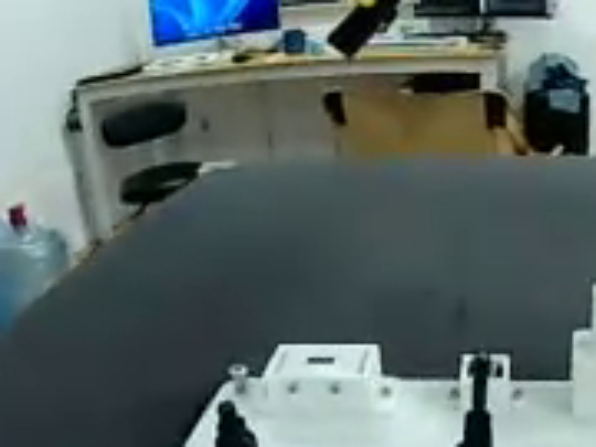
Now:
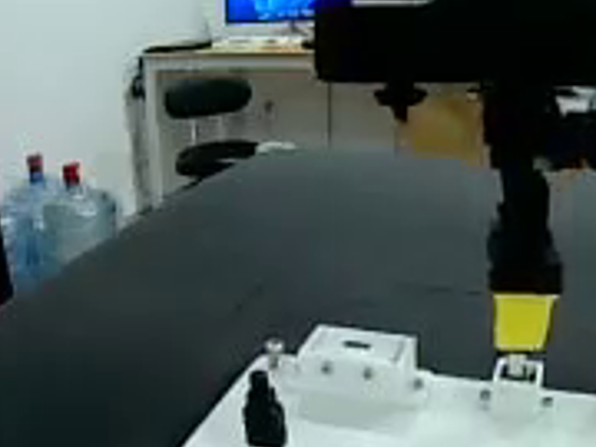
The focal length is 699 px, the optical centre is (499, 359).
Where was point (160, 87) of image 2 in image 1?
[96, 118]
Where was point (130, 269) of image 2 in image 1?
[88, 307]
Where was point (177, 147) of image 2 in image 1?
[119, 176]
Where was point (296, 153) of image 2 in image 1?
[239, 170]
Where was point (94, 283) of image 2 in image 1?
[54, 324]
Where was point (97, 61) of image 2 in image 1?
[30, 100]
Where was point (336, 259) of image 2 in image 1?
[289, 275]
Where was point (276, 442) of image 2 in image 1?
out of view
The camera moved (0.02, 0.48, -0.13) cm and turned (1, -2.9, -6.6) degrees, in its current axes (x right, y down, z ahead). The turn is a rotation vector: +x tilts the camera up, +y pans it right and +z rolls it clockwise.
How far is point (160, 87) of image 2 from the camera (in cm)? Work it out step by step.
Match in image 1: (96, 118)
Lens distortion: too large to triangulate
Depth ≈ 243.7 cm
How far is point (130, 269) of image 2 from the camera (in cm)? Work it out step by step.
Match in image 1: (88, 307)
Lens distortion: too large to triangulate
Depth ≈ 45.9 cm
